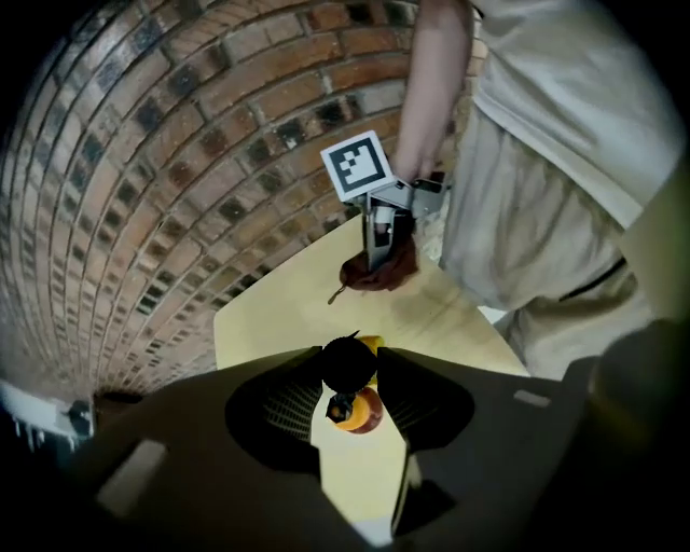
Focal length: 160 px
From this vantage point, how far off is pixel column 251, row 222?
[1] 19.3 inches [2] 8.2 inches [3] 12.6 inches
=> 3
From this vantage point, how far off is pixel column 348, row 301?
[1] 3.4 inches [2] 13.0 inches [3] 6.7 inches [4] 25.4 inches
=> 2
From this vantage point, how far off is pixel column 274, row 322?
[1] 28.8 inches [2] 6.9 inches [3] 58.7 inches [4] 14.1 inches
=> 4
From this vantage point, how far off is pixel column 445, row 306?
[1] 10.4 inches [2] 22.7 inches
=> 1
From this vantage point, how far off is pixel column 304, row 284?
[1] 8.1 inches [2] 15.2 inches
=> 2
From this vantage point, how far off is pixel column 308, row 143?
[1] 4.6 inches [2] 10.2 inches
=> 2
